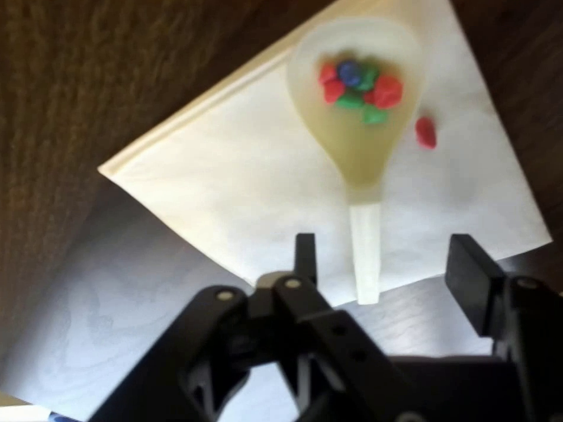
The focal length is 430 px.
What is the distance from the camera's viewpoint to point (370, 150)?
0.137 m

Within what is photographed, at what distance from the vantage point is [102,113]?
0.466ft

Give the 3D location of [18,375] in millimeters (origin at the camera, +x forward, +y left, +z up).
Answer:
(318, 187, -117)

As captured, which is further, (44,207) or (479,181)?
(44,207)

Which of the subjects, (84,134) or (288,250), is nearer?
(84,134)

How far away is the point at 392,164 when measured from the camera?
0.147 meters

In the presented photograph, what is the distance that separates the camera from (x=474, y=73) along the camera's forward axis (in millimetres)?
121

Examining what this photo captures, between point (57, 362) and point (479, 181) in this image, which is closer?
point (479, 181)

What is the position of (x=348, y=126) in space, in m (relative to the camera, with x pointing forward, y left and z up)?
(0.131, -0.020, 0.026)

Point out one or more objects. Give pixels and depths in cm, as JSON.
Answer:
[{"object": "white paper towel", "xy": [227, 187], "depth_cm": 16.1}, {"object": "pale translucent spoon", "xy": [365, 157], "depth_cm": 13.9}]

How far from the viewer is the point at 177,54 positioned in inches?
4.90

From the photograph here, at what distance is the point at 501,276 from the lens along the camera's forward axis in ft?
0.421

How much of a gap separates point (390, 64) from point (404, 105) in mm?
14

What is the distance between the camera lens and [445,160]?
14.4cm

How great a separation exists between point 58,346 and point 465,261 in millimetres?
252

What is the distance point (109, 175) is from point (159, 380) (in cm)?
9.5

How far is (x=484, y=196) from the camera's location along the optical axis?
0.510ft

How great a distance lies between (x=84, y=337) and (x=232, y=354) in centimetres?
19.0
